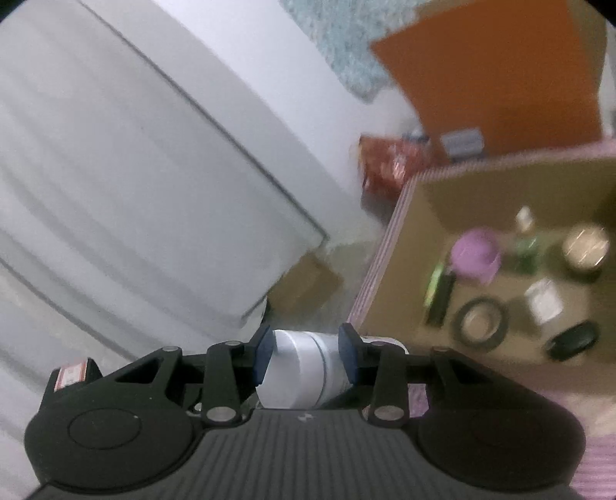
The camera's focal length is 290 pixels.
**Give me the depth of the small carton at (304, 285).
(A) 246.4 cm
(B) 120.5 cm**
(B)

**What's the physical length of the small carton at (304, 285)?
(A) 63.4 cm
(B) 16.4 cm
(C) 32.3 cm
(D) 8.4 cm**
(C)

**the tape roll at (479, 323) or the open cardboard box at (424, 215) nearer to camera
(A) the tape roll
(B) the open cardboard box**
(A)

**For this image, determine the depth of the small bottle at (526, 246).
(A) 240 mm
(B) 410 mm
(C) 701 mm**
(A)

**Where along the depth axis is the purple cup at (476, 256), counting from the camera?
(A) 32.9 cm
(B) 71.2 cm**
(A)

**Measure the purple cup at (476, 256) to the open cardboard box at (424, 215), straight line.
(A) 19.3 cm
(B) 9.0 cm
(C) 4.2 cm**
(B)

